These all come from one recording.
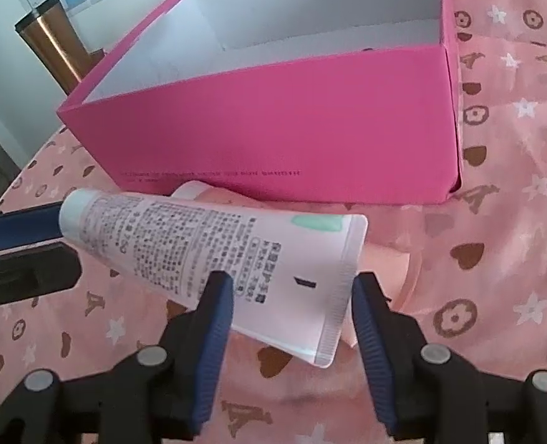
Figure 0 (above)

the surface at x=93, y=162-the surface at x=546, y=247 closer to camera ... the surface at x=546, y=247
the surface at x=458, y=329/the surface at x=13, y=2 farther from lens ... the surface at x=13, y=2
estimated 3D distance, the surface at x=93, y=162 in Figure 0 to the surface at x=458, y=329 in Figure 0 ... 41.0 cm
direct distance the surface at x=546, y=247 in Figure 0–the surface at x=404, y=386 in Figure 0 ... 14.8 cm
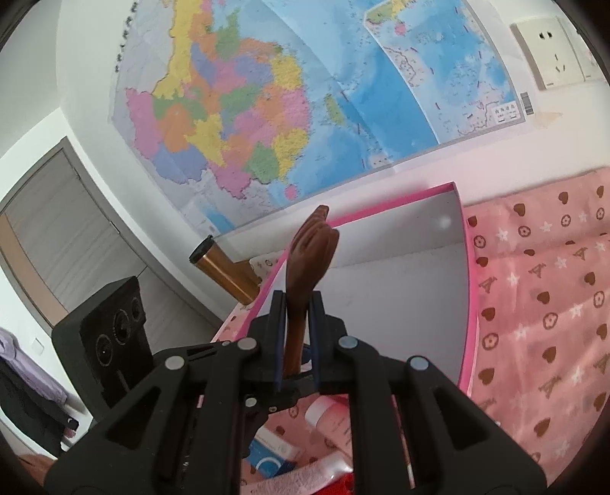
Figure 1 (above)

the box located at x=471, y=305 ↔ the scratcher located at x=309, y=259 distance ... 13.4 cm
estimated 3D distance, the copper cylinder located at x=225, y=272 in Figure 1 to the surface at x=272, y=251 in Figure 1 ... 13.6 cm
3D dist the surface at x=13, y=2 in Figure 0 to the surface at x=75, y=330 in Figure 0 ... 80.2 cm
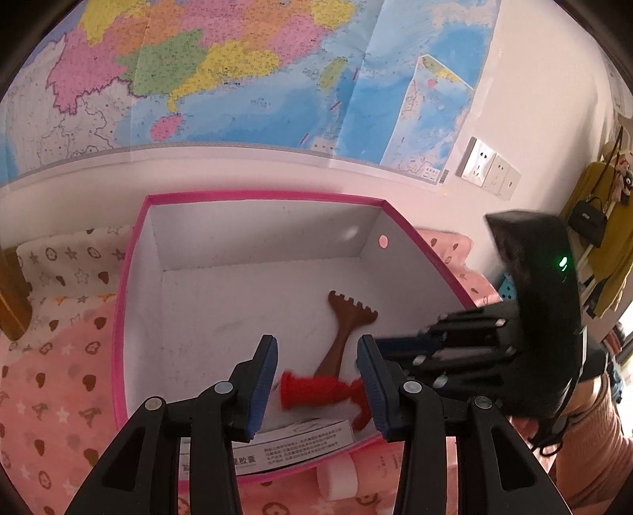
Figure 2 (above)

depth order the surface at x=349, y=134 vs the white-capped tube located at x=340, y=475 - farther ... the surface at x=349, y=134
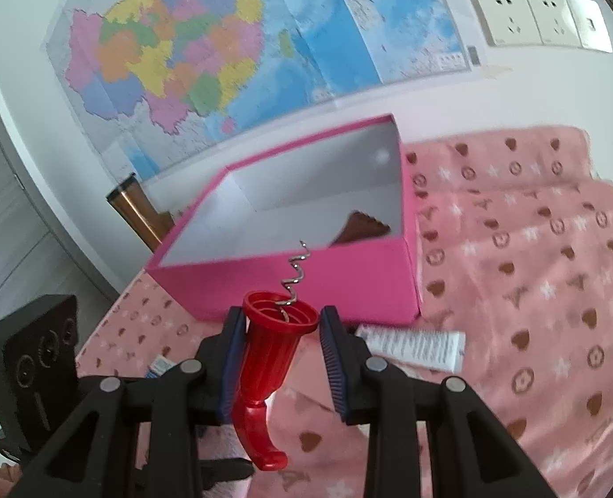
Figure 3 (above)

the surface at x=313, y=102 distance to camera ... 36.8 cm
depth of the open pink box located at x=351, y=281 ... 19.4 cm
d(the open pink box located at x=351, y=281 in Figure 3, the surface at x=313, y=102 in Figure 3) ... 29.9 cm
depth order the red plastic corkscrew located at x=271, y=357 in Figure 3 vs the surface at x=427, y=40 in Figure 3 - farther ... the surface at x=427, y=40 in Figure 3
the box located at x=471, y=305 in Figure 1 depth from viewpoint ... 13.2 cm
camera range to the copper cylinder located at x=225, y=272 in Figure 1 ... 56.3 cm
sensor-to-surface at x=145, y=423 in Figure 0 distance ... 6.2 cm
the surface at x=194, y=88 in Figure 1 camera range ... 35.0 cm
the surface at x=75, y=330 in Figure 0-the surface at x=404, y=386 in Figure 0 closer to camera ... the surface at x=404, y=386 in Figure 0
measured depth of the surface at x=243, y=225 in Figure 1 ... 60.4 cm
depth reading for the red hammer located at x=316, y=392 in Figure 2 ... 18.2 cm
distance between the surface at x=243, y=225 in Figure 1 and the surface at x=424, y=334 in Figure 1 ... 49.4 cm
